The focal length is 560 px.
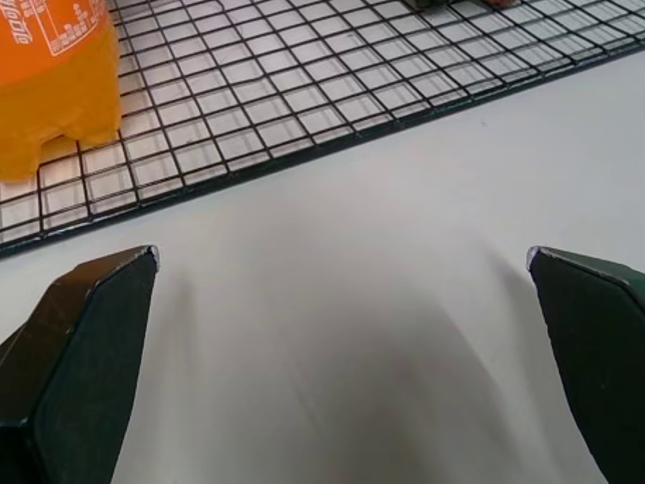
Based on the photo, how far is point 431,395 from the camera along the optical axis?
112 mm

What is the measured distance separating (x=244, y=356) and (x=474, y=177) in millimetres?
78

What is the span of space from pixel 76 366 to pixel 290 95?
12.7 cm

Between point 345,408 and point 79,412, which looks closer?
point 79,412

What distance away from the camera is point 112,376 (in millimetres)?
80

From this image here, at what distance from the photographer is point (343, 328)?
0.403ft

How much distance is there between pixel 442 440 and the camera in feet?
0.347

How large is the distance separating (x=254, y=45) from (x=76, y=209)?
8.9cm

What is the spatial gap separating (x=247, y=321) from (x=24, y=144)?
80 millimetres

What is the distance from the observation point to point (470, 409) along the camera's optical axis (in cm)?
10.9

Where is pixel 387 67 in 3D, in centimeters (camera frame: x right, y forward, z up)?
(2.1, 18.4, 5.8)

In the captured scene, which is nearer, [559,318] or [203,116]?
[559,318]

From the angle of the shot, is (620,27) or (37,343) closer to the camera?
(37,343)

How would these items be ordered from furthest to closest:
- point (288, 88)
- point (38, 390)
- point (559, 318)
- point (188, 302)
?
point (288, 88)
point (188, 302)
point (559, 318)
point (38, 390)

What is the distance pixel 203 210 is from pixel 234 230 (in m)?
0.012

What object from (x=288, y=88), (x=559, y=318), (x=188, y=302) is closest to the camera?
(x=559, y=318)

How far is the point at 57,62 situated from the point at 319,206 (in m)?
0.076

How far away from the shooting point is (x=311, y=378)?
11.5 centimetres

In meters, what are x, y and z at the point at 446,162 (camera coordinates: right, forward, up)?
(0.034, 0.155, 0.022)

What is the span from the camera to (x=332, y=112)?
0.170m

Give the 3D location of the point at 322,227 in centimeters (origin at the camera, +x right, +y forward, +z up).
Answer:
(0.0, 14.2, 0.4)

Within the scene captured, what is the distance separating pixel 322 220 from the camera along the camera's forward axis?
0.144 meters

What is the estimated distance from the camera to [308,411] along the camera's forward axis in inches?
4.37
